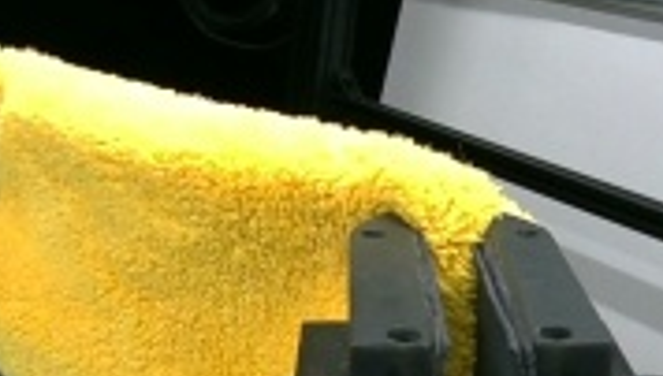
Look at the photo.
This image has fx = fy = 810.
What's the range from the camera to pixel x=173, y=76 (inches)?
56.4
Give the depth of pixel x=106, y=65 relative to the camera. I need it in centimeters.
134.7
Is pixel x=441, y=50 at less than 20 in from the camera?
No.
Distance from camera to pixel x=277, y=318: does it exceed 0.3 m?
No.
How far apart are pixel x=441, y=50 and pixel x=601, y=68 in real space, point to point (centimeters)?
33.2
